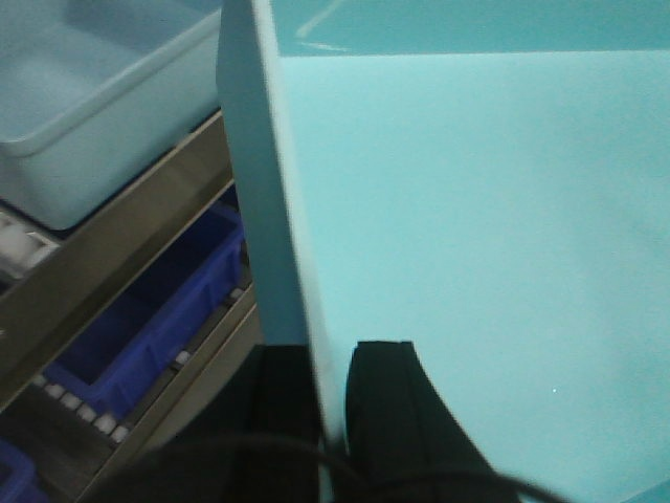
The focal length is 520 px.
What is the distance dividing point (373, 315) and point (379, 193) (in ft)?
0.170

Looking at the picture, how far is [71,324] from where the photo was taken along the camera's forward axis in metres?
0.400

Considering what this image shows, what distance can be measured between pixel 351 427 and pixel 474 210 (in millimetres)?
160

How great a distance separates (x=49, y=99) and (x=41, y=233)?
15.7cm

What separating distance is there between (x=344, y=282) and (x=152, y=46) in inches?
15.61

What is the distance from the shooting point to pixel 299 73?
8.82 inches

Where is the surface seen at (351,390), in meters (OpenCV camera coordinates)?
(0.005, 0.028, 0.092)

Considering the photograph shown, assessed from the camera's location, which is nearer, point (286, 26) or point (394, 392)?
point (394, 392)

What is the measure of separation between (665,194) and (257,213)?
20.9cm

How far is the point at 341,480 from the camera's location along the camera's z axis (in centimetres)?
7.6

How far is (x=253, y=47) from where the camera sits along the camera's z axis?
12.9cm

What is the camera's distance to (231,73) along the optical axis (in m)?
0.162

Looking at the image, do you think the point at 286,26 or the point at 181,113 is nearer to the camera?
the point at 286,26

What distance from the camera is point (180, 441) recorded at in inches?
2.82

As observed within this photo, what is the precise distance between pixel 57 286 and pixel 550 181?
12.66 inches

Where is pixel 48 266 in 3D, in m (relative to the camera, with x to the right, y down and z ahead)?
(-0.182, 0.025, 0.350)

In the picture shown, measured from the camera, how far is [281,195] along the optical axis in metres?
0.119

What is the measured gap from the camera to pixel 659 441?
0.693 feet

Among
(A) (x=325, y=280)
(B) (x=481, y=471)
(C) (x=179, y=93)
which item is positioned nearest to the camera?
(B) (x=481, y=471)

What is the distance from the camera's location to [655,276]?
241 millimetres

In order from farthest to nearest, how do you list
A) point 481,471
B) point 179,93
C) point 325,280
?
point 179,93 > point 325,280 > point 481,471

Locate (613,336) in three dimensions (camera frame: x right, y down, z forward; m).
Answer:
(0.128, 0.047, 0.230)

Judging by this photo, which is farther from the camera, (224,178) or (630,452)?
(224,178)
